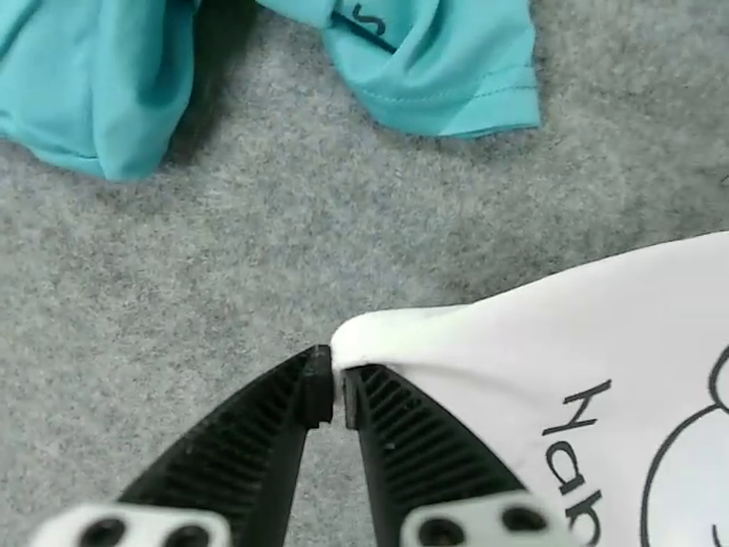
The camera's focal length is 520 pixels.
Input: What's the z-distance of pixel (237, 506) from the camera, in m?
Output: 0.079m
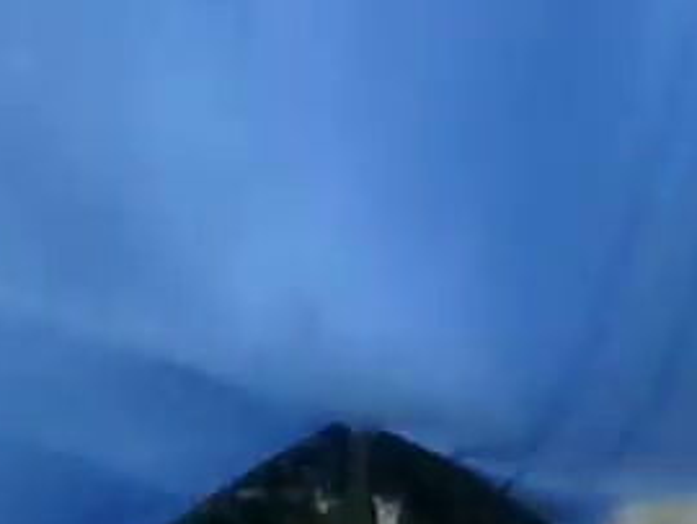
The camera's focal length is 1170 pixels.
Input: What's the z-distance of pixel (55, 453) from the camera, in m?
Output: 0.131m
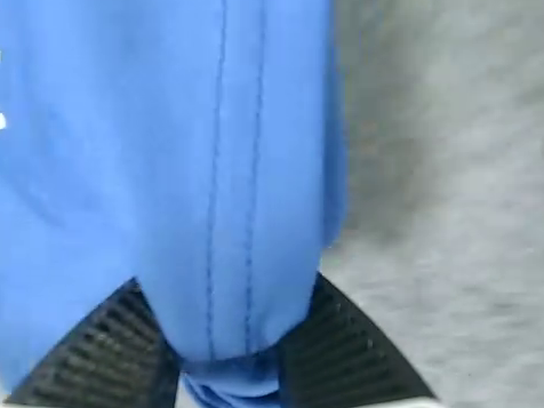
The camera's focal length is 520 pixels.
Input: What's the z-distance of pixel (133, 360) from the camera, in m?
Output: 0.092m
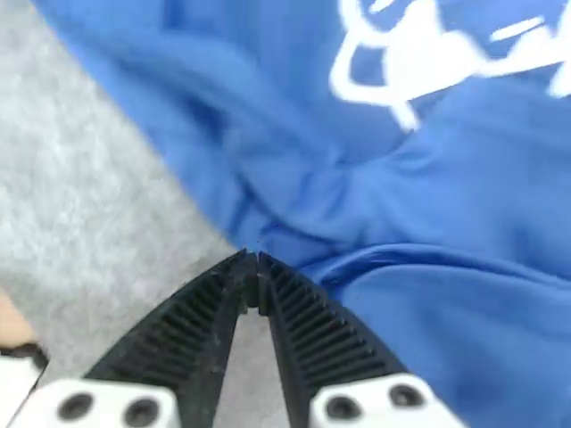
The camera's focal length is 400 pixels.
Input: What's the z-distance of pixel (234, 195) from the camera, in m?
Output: 0.148m
